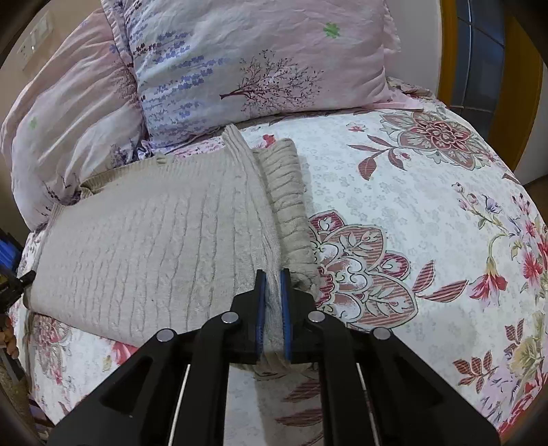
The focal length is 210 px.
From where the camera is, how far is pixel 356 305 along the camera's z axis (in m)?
0.118

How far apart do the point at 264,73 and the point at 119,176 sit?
27.5 cm

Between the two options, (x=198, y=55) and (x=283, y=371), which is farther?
(x=198, y=55)

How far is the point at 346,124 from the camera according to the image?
0.253m

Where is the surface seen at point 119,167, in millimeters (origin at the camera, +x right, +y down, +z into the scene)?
(-257, -94, 272)

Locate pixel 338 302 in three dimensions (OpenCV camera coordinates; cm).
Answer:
(4.1, 4.9, 12.2)

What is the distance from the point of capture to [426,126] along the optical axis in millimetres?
232

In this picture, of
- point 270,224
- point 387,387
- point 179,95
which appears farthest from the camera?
point 179,95

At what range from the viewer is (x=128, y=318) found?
0.412 feet

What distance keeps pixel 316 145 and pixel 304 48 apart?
136mm

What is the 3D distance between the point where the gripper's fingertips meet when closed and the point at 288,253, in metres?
0.020

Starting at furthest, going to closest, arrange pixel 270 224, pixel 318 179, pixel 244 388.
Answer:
pixel 318 179 → pixel 270 224 → pixel 244 388

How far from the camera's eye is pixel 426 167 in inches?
7.14

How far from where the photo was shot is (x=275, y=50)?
200mm

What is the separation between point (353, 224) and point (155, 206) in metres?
0.188

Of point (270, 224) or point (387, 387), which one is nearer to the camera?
point (387, 387)

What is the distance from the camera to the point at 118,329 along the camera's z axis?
11.9cm

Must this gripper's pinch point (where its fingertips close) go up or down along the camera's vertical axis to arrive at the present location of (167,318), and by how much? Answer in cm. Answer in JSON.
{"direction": "down", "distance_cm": 3.0}

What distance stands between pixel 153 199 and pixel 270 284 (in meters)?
0.167

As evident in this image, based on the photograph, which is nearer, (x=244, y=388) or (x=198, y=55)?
(x=244, y=388)

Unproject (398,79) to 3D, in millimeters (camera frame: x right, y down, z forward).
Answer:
(264, -307, 313)

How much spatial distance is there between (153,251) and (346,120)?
0.283 metres

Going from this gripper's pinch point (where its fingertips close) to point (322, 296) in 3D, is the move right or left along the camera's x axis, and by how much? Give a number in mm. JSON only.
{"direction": "right", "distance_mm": 29}

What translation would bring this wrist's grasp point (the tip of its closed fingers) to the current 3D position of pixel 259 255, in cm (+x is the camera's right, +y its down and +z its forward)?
(-1.0, -1.6, 0.4)

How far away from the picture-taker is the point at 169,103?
0.799ft

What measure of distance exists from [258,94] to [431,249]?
27.2 centimetres

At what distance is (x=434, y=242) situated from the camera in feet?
0.428
